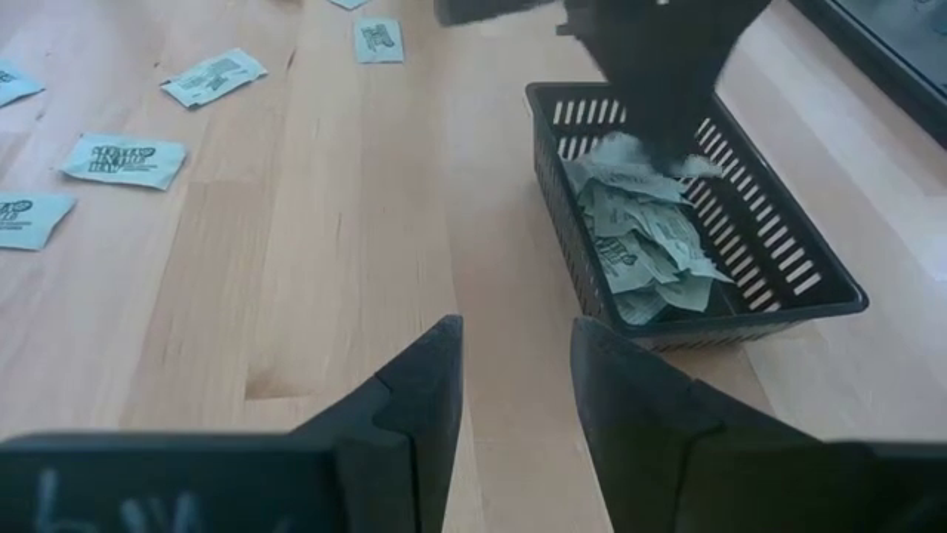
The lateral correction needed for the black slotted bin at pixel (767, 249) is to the right.
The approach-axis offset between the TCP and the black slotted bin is 13 cm.
